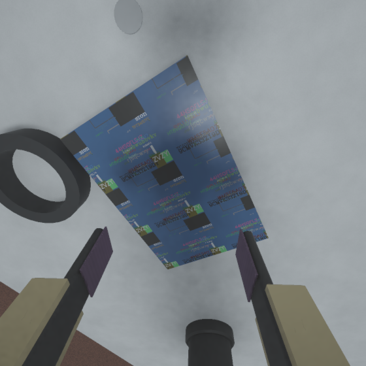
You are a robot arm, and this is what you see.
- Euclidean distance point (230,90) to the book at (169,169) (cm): 9.0
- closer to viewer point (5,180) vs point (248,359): point (5,180)
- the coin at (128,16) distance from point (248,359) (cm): 59.8
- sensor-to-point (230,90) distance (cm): 16.5
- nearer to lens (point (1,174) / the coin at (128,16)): coin at (128,16)
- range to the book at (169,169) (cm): 18.7
